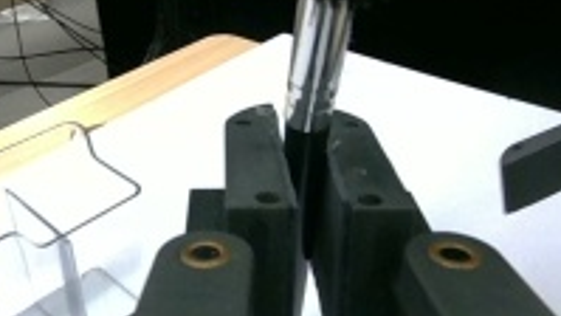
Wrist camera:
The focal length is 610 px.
(1) In terms of distance from the camera, by what margin does the surface at 156,7 exceed the makeup brush @ 311,60 (cm)? Number only.
Solution: 142.1
(2) In terms of distance from the camera, by what margin does the surface at 91,4 exceed the surface at 438,179 (cm)? Number only.
Solution: 186.5
(3) In terms of distance from the camera, by what margin does the surface at 162,100 exceed the surface at 122,204 (cm)? Number only.
Solution: 26.2
(4) In terms of distance from the camera, by what margin does the surface at 136,117 exceed the surface at 494,238 (cm)? Number only.
Solution: 12.5
(5) Determine the distance from the surface at 156,7 to the makeup brush @ 311,60. Give it in cm. Number only.
Solution: 150.1
